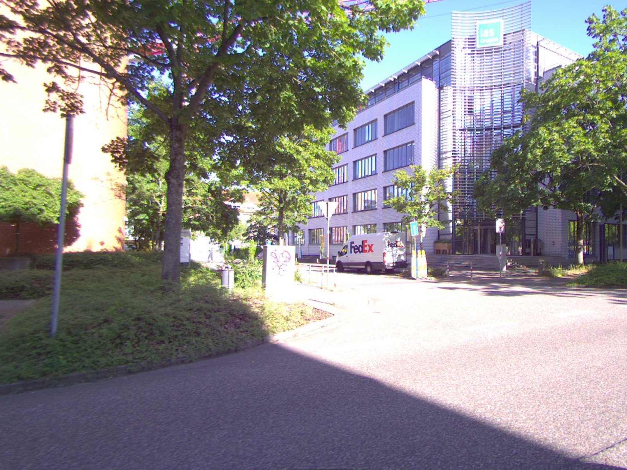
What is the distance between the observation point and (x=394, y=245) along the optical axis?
2543 centimetres

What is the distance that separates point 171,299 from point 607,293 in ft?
41.7

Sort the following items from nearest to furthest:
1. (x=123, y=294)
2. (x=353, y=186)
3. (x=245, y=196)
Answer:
(x=123, y=294) < (x=245, y=196) < (x=353, y=186)

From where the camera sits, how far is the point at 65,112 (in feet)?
16.4

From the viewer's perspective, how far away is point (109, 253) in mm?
15777

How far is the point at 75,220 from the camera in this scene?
786 inches

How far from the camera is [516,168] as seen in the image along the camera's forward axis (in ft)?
64.4

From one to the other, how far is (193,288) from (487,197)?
19338mm

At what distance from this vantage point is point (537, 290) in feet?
41.8

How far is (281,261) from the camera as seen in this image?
32.0 feet

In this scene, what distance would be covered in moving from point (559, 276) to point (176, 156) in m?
18.3

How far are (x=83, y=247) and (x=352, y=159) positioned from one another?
32.0m

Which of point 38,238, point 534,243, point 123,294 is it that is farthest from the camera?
point 534,243

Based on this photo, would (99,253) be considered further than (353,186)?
No

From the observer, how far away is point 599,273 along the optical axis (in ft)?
52.9

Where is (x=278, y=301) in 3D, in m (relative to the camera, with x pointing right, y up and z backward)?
(-0.71, -1.32, -7.98)

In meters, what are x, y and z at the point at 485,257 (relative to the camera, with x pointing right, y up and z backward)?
(11.99, -1.54, -26.27)

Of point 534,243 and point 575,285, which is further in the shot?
point 534,243

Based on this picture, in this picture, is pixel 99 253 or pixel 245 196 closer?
pixel 99 253

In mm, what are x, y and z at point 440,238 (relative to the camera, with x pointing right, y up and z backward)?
(11059, -273, -33012)

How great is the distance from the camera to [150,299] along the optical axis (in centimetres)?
602

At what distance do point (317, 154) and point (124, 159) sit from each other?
10061 mm

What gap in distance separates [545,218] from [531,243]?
2.25 metres
